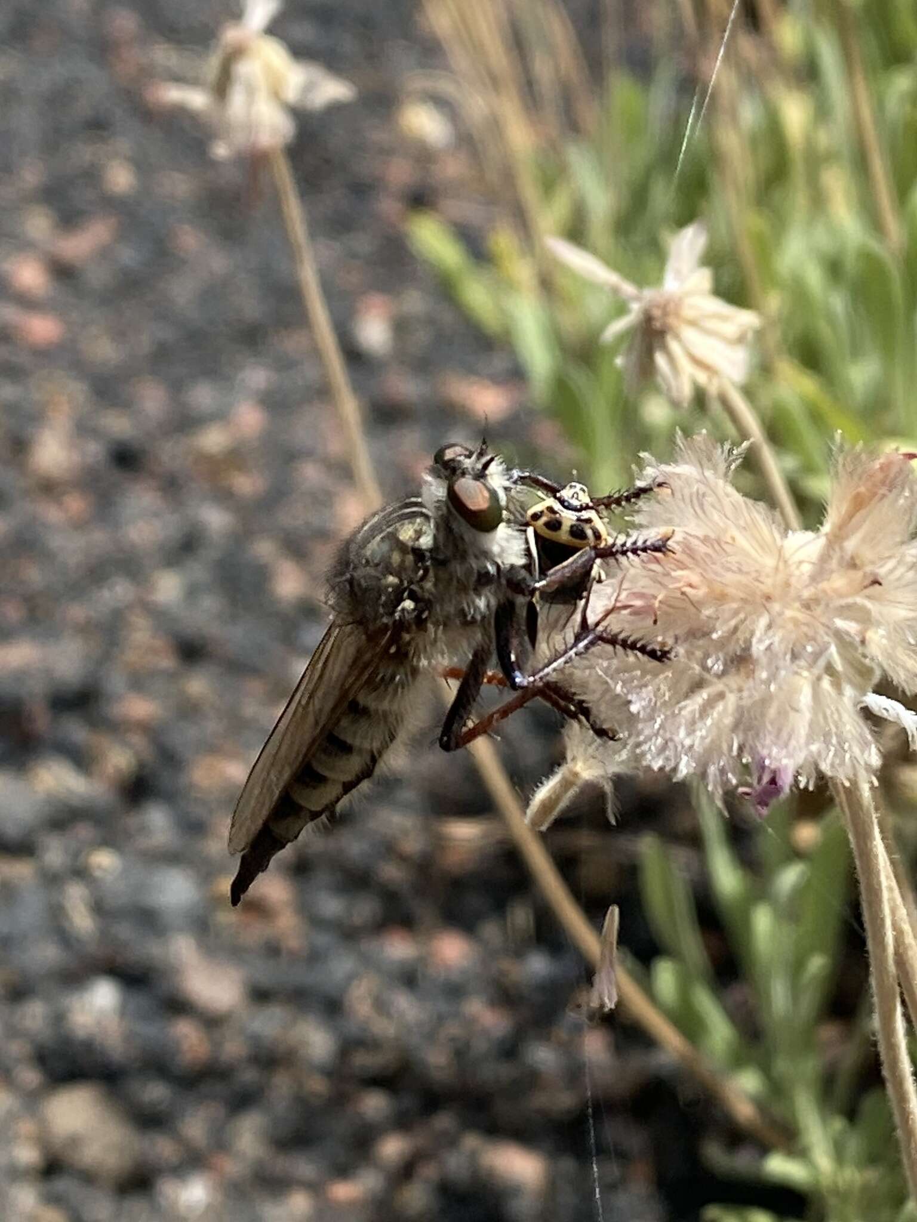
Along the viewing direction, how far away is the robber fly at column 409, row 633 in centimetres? around 10.6cm
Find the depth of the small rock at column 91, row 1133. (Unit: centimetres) around 15.6cm
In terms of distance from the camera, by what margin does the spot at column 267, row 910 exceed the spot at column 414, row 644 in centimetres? around 6.7cm
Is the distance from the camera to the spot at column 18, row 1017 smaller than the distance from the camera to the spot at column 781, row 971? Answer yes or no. no
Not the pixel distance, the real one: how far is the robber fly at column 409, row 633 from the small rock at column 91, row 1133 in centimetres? around 6.8cm
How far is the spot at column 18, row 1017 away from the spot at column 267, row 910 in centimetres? around 2.2cm
